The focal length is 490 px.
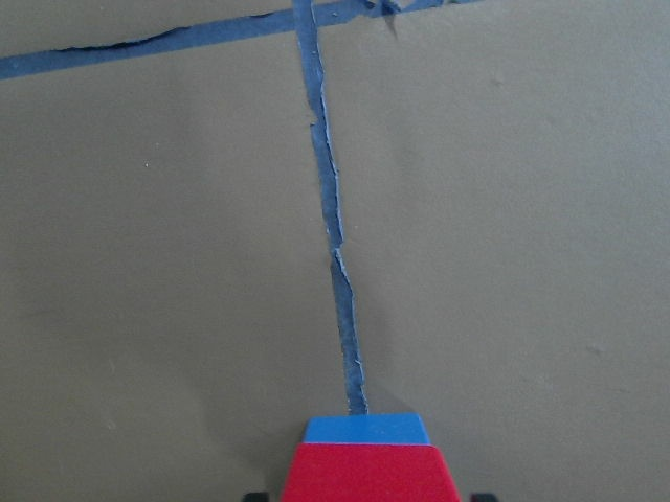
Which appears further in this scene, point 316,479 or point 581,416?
point 581,416

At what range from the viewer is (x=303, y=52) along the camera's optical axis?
8.58 inches

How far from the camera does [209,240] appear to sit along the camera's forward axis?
0.220m

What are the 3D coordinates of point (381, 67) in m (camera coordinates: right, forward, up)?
(0.021, 0.217, 0.083)

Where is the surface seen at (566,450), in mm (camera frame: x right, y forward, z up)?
(103, 216, -87)

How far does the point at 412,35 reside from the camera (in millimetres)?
216

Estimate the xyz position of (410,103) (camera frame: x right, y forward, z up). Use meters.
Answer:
(0.034, 0.217, 0.067)

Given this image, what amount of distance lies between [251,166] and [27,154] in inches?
4.09

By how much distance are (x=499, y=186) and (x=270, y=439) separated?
0.503ft

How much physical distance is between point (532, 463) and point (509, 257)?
93mm

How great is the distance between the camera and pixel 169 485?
222mm

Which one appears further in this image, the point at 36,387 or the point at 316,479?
the point at 36,387

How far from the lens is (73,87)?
222 millimetres

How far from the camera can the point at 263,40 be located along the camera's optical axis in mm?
218

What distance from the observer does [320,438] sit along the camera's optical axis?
0.192m

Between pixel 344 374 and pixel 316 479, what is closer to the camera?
pixel 316 479

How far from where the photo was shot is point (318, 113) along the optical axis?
0.218 m

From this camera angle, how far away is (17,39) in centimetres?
22.2

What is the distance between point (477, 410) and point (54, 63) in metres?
0.248

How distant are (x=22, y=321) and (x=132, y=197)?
7.7 cm

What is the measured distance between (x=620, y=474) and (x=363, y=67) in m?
0.214
